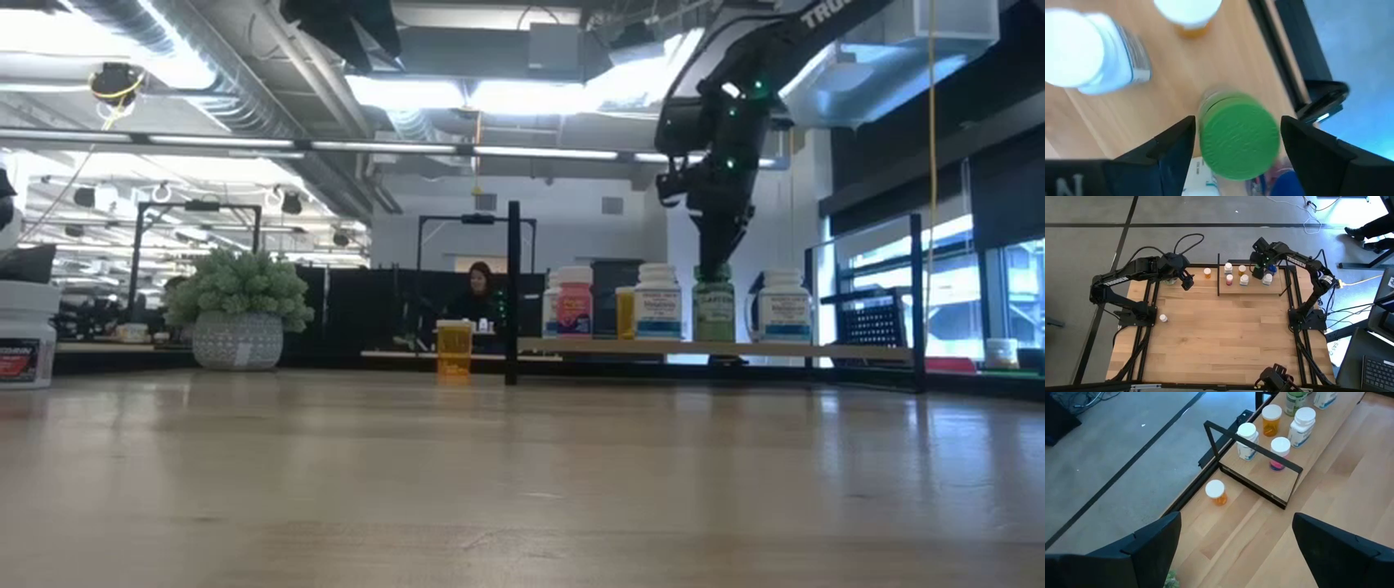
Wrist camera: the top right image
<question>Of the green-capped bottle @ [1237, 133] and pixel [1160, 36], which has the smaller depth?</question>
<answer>The green-capped bottle @ [1237, 133]</answer>
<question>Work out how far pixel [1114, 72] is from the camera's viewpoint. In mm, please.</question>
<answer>105 mm</answer>
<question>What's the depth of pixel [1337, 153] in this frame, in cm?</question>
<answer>6.3 cm</answer>
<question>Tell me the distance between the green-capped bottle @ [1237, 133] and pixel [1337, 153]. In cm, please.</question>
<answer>4.4 cm</answer>
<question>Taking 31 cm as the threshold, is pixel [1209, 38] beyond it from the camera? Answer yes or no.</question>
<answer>No</answer>
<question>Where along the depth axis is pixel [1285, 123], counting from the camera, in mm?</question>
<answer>98 mm</answer>
